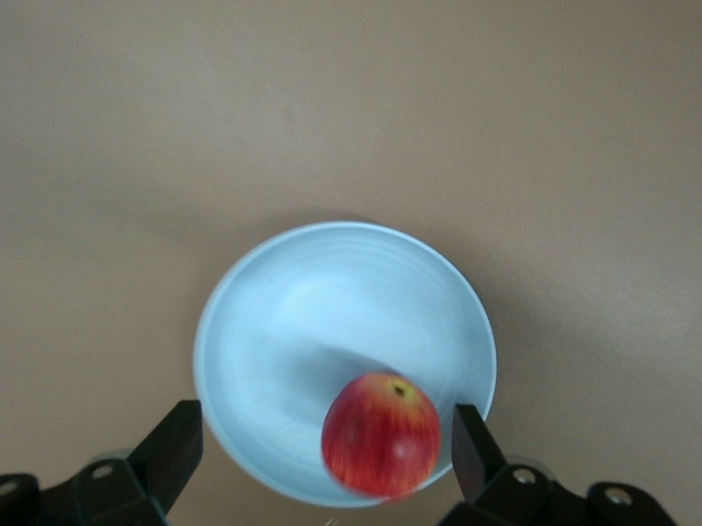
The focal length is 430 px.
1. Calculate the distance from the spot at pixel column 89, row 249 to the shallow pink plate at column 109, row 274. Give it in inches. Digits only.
not in this picture
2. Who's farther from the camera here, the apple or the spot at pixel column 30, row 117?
spot at pixel column 30, row 117
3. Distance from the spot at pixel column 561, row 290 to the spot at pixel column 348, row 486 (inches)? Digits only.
7.6
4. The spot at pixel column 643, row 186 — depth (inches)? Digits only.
11.2
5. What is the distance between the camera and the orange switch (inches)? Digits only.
orange switch not found
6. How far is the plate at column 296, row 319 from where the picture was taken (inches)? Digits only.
11.6
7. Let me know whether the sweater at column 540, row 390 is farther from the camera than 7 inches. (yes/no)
not in view
